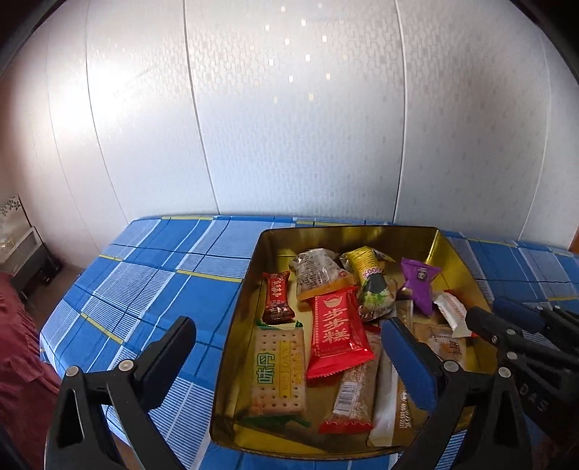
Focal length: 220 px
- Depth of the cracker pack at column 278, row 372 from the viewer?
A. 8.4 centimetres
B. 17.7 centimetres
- B
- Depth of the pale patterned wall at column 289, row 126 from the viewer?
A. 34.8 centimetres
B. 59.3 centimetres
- A
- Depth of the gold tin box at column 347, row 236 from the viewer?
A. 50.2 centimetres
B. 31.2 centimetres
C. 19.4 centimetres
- B
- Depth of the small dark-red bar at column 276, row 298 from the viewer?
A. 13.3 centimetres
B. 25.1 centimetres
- B
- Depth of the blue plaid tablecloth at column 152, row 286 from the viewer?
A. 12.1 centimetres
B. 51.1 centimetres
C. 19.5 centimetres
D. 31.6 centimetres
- D
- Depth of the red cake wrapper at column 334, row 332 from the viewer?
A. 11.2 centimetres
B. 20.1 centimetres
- B
